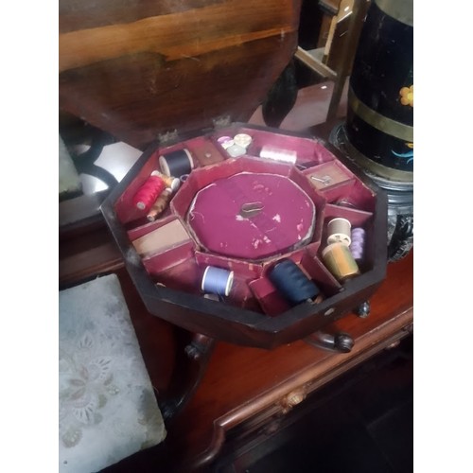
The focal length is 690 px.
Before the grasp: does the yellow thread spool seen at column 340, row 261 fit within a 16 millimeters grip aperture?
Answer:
no
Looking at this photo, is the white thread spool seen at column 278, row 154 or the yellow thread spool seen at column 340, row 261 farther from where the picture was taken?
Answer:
The white thread spool is the more distant one.
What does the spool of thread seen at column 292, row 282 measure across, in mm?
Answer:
42 millimeters or so.
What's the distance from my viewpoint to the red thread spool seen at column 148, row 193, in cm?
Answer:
I'd say 104.7 centimeters.
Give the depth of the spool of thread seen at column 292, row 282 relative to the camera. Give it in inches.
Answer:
That's 37.2 inches.
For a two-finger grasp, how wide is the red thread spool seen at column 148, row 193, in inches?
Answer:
Roughly 1.1 inches.
